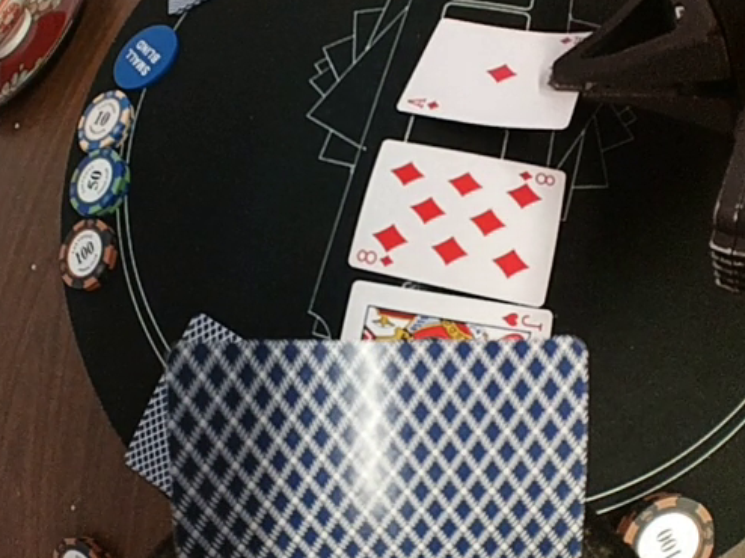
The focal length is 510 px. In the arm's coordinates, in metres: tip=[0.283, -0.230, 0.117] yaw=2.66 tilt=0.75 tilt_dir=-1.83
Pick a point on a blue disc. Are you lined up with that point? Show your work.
Blue disc: pixel (150, 53)
Where the gripper would land if it went straight down: (394, 509)
Error right in the image ≈ -0.173 m
Error up in the image ≈ 0.220 m
Image right, in the arm's axes = (cos(yaw), sin(yaw)) = (cos(2.66), sin(2.66)) = (-0.886, 0.463)
Image up, in the arm's axes = (-sin(yaw), cos(yaw)) = (-0.463, -0.886)
Move = error right · image right + error up · image up = -0.173 · (-0.886, 0.463) + 0.220 · (-0.463, -0.886) = (0.051, -0.275) m
Target = tip + move = (0.283, -0.230) + (0.051, -0.275) = (0.334, -0.505) m
Distance to move = √(0.051² + (-0.275)²) = 0.280 m
Lined up (within 0.02 m)? 0.280 ≥ 0.02, so no
